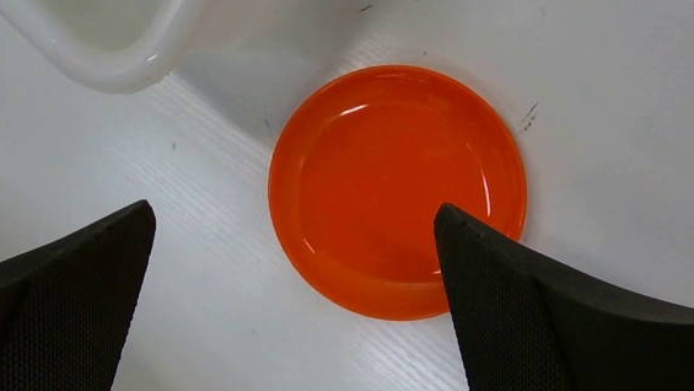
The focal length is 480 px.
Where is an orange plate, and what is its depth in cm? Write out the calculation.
Position in the image: (394, 142)
Opposite edges: (305, 278), (480, 99)
Span in the image = √((480 - 305)² + (278 - 99)²) = 250 px
Physical span ≈ 15.0 cm
Depth = focal length · physical span / span in the image = 480 · 15.0 / 250 = 28.8 cm
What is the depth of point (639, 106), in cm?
26.2
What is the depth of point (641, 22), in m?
0.259
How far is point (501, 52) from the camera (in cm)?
27.9
